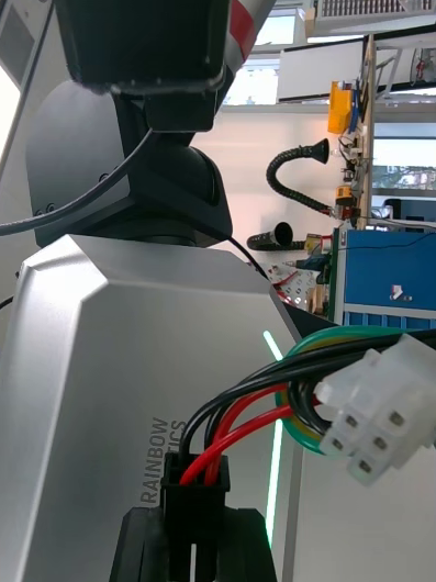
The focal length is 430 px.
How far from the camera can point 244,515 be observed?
97 millimetres

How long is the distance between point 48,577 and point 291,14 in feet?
15.395

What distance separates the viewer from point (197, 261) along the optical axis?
25.7cm

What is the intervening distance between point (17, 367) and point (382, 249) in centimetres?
257.8

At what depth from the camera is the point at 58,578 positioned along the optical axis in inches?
6.77

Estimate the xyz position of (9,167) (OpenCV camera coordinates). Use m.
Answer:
(-1.285, -0.762, 2.630)

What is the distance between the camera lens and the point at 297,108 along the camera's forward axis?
3694 millimetres

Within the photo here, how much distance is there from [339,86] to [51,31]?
2.087 m

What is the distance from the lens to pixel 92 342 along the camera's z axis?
0.670ft

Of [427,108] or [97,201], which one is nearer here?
[97,201]

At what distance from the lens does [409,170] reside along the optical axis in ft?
11.096

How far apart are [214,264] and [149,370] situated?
0.081 m

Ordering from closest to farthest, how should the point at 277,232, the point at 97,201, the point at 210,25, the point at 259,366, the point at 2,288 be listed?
the point at 210,25 → the point at 259,366 → the point at 97,201 → the point at 2,288 → the point at 277,232

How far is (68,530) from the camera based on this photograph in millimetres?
178

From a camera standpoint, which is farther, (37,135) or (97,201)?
(37,135)

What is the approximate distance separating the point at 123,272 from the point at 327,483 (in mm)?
154

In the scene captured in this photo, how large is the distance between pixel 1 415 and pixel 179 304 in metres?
0.107

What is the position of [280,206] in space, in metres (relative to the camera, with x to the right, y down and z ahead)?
(0.487, -0.655, 3.439)

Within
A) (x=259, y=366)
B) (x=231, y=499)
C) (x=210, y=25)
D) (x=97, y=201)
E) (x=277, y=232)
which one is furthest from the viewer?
(x=277, y=232)

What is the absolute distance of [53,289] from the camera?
224 mm

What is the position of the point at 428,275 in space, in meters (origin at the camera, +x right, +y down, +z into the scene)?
(1.166, -0.086, 2.437)

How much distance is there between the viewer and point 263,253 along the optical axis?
10.873ft
